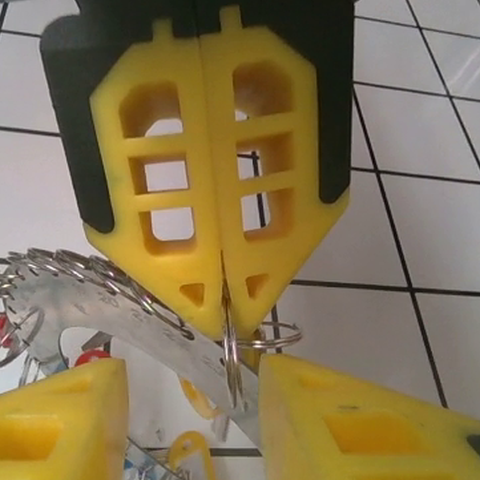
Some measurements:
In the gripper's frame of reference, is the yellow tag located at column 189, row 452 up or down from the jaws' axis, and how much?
down by 16.3 cm
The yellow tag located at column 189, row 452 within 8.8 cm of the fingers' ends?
no
